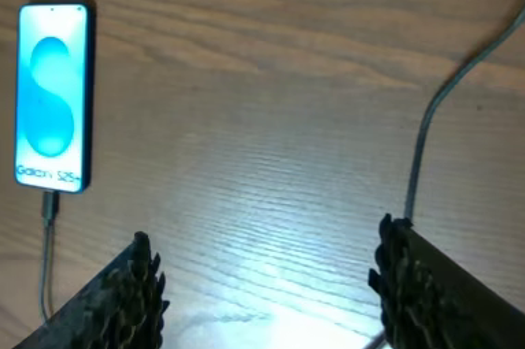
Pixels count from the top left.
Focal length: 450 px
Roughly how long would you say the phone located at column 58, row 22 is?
0.160 m.
